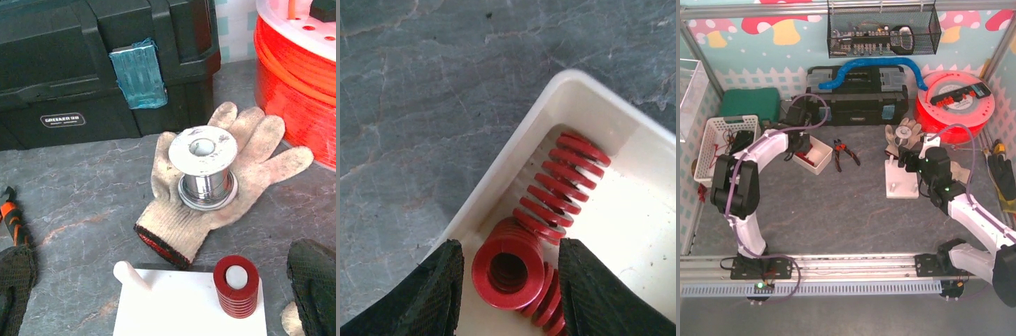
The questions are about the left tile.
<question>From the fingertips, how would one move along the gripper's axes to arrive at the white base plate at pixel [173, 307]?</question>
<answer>1.7 cm right, then 13.8 cm down, then 8.1 cm forward.</answer>
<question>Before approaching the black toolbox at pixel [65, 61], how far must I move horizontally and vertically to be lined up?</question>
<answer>9.4 cm left, then 3.4 cm up.</answer>
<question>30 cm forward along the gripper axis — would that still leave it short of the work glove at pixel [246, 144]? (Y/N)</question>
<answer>N.</answer>
